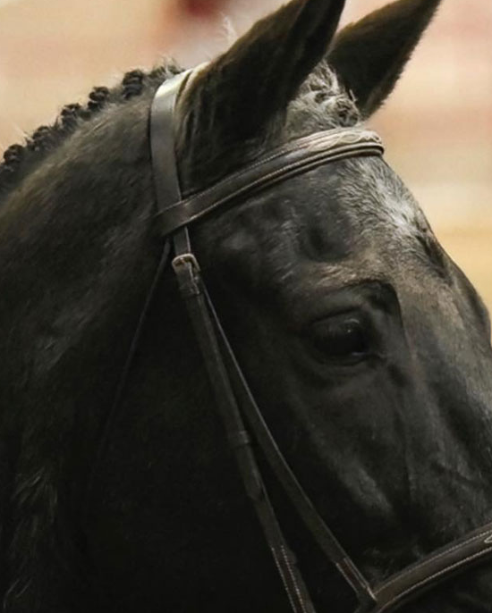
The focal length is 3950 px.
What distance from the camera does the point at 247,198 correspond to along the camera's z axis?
12.3 ft

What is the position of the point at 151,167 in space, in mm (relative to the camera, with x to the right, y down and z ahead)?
(-92, -136, 3854)

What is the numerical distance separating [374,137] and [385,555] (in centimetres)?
47

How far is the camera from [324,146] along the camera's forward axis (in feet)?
12.4

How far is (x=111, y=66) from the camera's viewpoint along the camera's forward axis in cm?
2496

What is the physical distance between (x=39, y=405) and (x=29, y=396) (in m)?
0.02

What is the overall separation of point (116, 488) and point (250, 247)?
0.27 meters

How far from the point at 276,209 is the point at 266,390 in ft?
0.58

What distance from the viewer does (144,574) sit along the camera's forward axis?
3792 millimetres

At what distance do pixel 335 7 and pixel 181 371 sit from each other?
399 mm

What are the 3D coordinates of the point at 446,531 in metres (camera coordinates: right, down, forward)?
(0.18, 0.21, 3.62)

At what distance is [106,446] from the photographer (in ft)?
12.4

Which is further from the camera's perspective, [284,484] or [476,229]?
[476,229]

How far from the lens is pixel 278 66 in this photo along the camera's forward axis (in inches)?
145

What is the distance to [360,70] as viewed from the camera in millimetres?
4243

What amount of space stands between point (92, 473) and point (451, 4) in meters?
23.2

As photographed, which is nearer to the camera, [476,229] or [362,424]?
[362,424]

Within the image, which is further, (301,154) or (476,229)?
(476,229)

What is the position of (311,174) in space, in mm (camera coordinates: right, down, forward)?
(63, -125, 3760)

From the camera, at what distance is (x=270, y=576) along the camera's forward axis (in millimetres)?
3728

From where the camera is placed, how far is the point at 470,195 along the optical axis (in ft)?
72.4
